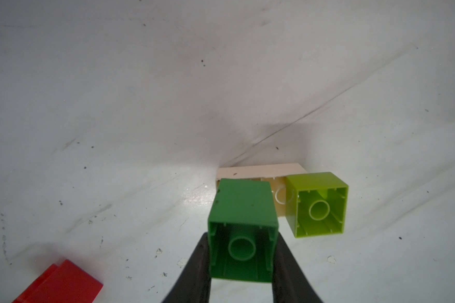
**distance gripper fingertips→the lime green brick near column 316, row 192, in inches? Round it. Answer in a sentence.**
The distance from the fingertips to the lime green brick near column 316, row 192 is 2 in.

